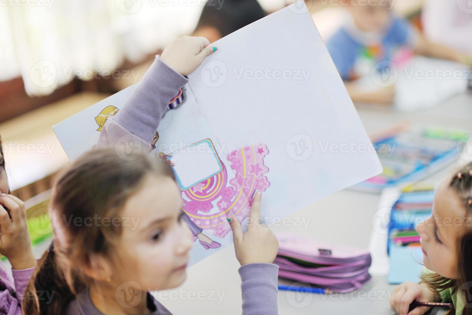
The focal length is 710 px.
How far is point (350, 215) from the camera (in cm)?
160.2
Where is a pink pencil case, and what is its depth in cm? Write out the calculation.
Pixel: (322, 263)
Endpoints: (278, 252), (369, 274)
Size in pixels = sqrt((369 - 278)**2 + (274 - 252)**2) = 94 px
True size ~ 18.4 cm
Depth = focal length * true size / size in pixels = 710 * 18.4 / 94 = 139.0 cm
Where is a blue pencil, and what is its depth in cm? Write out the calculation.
Pixel: (304, 289)
Endpoints: (278, 287), (330, 292)
Size in pixels = sqrt((330 - 278)**2 + (292 - 287)**2) = 52 px
True size ~ 10.3 cm
Depth = focal length * true size / size in pixels = 710 * 10.3 / 52 = 140.6 cm
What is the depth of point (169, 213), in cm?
111.0
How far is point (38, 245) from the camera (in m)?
1.59
